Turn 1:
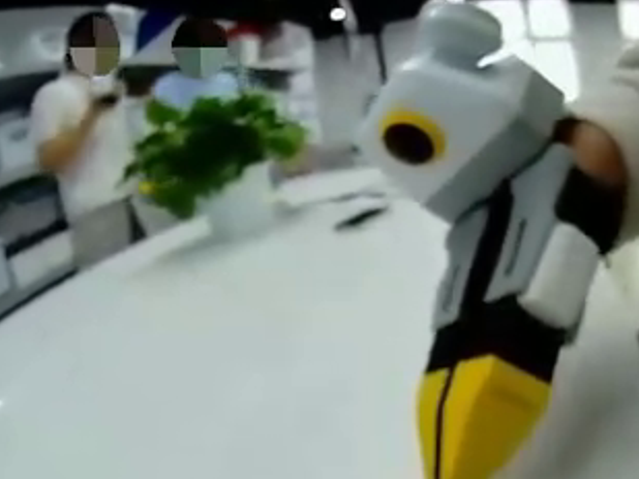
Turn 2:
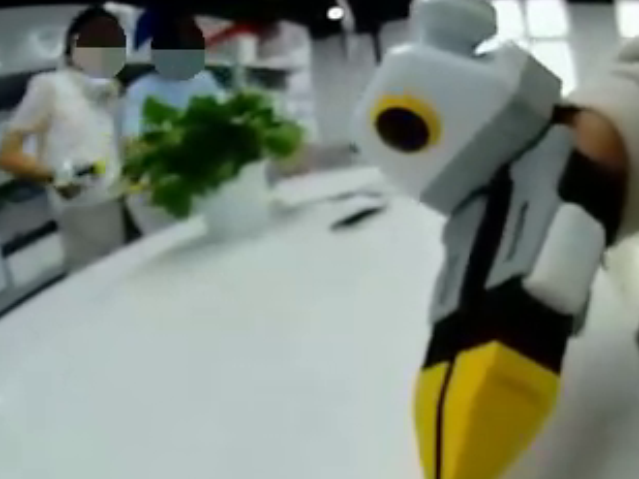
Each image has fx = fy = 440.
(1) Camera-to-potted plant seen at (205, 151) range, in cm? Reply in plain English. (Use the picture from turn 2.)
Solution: Depth: 77.5 cm.
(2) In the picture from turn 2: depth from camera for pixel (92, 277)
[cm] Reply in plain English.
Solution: 93.1 cm or so.
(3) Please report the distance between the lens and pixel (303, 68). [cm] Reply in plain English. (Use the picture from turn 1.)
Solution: Roughly 459.6 cm from the viewpoint.
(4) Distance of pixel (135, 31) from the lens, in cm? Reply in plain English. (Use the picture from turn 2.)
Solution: Maybe 307.5 cm.
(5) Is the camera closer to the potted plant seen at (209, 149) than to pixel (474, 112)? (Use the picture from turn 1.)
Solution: Nope
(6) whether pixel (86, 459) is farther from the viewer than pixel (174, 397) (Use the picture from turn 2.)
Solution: Nope
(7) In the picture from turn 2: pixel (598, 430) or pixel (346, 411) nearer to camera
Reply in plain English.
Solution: Pixel (598, 430) is closer.
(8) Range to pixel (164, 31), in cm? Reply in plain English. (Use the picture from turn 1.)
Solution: 333.0 cm, roughly.
